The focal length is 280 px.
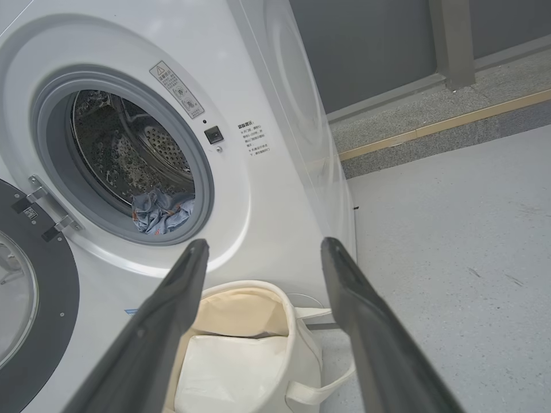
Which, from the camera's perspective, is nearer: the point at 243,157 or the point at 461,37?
the point at 243,157

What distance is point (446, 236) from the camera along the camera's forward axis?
769 mm

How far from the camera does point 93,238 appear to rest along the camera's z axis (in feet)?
2.121

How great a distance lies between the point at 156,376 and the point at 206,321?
0.606 metres

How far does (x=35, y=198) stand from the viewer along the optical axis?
56.8 cm

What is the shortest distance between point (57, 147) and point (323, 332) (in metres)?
0.697

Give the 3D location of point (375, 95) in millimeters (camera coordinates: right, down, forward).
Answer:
(469, -523, 1393)

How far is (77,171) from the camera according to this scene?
60.5 cm

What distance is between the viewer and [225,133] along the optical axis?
0.437m

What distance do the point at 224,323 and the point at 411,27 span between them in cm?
136.0

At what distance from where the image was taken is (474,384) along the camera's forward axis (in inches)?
18.49

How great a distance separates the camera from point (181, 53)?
1.204 feet

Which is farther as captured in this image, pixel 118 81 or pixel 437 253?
pixel 437 253

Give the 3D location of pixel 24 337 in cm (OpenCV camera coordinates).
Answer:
(-46.8, 24.4, 48.2)

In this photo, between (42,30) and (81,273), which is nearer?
(42,30)

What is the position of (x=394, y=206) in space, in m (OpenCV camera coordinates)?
(0.390, -0.001, 0.955)

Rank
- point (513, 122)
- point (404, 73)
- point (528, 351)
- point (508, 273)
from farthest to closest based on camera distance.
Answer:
1. point (404, 73)
2. point (513, 122)
3. point (508, 273)
4. point (528, 351)

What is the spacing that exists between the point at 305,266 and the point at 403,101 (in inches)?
43.19

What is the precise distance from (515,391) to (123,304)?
0.886 meters

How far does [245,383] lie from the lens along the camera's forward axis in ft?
1.780

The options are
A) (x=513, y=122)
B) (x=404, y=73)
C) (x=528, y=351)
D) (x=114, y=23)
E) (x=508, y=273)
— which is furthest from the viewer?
(x=404, y=73)

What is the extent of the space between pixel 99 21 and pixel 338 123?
3.966 feet

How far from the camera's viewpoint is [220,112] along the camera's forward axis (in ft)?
1.309
